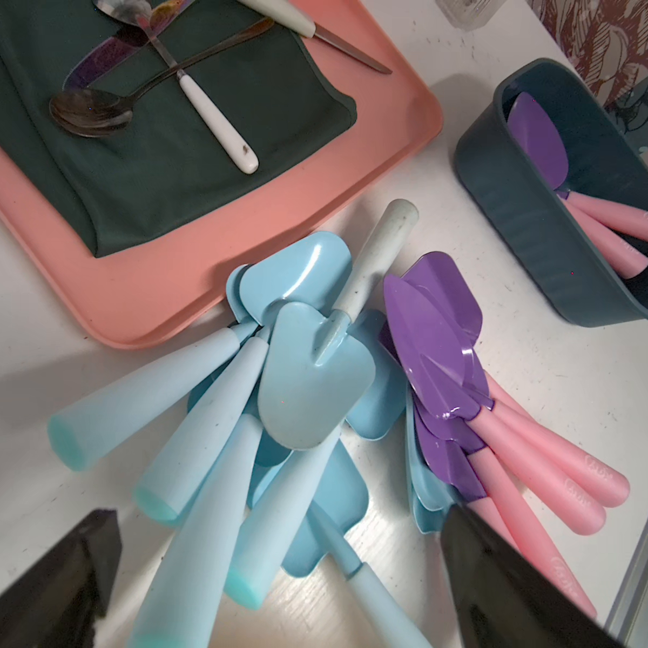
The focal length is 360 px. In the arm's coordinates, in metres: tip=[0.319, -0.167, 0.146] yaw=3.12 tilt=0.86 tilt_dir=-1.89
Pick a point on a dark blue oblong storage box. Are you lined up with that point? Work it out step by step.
Dark blue oblong storage box: pixel (592, 298)
Where the gripper would land if lowered vertically: (226, 494)
Gap right in the picture: about 0.326 m
Gap up in the picture: about 0.139 m
Picture right, in the arm's axes = (cos(yaw), sin(yaw)) = (cos(3.12), sin(3.12)) = (-1.000, 0.022)
Picture up, in the arm's axes = (-sin(yaw), cos(yaw)) = (-0.022, -1.000)
Move = gap right * picture right + gap up * picture up = 0.326 * (-1.000, 0.022) + 0.139 * (-0.022, -1.000) = (-0.329, -0.132) m
Goal = tip + move = (0.319, -0.167) + (-0.329, -0.132) = (-0.010, -0.299) m
Distance to move = sqrt((-0.329)^2 + (-0.132)^2) = 0.354 m
Lined up (within 0.02 m)? 0.354 >= 0.02, so no
